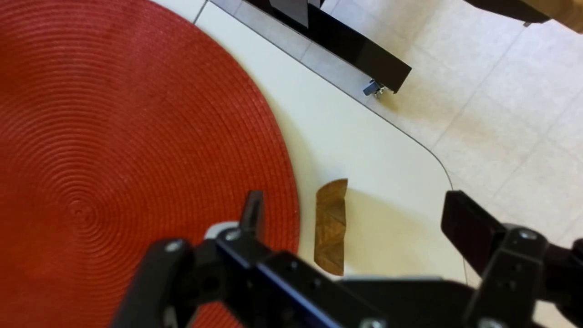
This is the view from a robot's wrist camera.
Can you estimate how far the mat seen at x=172, y=136 is from the spot at pixel x=73, y=229?
12.5 centimetres
Tell me whether the mat seen at x=172, y=136 is closer to the camera than the spot at pixel x=478, y=269. (Y/N)
N
Find the depth of the spot at pixel x=477, y=94.
100.2 centimetres
The spot at pixel x=73, y=229 — depth?
29.3 centimetres
how much further is the spot at pixel x=454, y=177 than the spot at pixel x=220, y=143 from the cam
77.0 centimetres
In this picture, how far from the camera is the spot at pixel x=94, y=73?
27.2 centimetres
